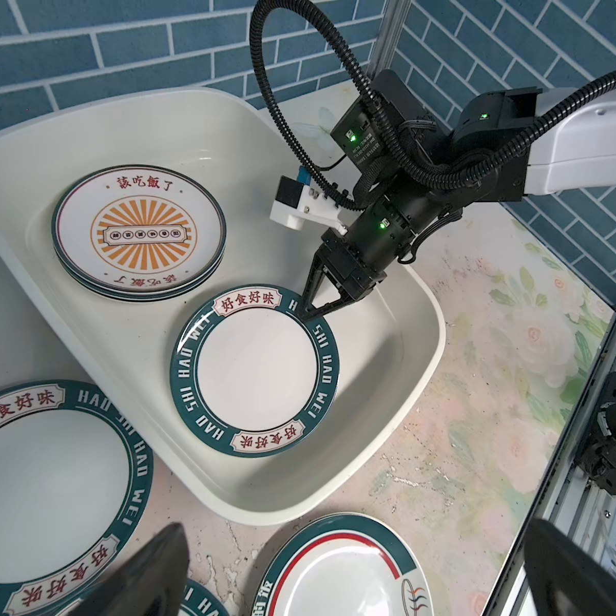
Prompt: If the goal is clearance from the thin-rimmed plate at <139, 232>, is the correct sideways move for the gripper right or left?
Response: right

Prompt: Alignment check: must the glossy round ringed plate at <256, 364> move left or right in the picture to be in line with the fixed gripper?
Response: right

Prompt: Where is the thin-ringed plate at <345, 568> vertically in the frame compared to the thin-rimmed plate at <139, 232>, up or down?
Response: down

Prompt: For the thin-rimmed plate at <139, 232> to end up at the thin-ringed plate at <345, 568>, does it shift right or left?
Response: right

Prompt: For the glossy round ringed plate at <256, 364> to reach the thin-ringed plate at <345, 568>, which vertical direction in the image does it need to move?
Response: down

